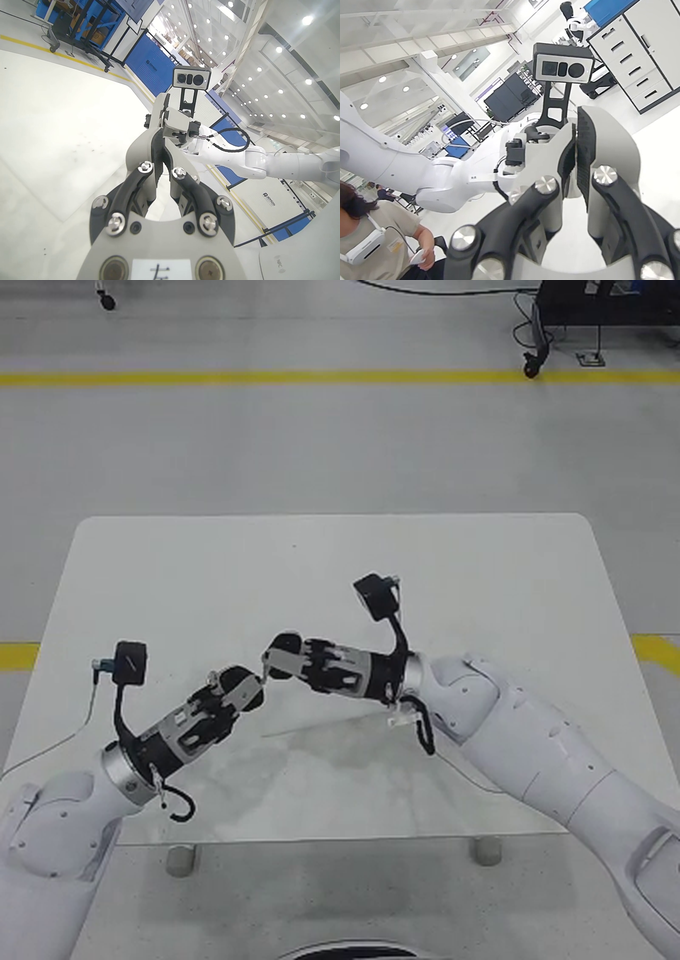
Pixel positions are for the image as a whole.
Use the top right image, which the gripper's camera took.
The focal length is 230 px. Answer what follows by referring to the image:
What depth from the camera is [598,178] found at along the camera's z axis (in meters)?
0.08

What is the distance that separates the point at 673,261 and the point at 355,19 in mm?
5026

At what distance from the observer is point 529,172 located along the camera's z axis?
3.77 inches

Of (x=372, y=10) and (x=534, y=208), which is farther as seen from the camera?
(x=372, y=10)

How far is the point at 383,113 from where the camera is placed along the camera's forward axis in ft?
18.24

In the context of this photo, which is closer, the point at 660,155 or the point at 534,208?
the point at 534,208

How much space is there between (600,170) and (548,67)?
17.0 cm

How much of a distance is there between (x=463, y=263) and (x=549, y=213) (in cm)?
3.2

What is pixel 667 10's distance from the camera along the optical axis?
1217mm

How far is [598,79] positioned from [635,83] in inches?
31.40

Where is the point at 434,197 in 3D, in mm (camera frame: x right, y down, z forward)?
(-135, 103, 463)

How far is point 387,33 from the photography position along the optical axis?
14.966 ft

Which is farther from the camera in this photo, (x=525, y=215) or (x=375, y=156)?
(x=375, y=156)

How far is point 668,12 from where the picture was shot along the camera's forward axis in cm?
122.1

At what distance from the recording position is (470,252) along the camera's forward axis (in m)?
0.07

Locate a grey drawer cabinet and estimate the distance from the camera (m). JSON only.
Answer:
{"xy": [647, 57], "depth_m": 1.383}

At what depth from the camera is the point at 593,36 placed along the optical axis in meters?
1.45

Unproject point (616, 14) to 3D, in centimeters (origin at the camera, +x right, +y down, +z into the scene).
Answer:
(69.2, -84.4, 133.0)
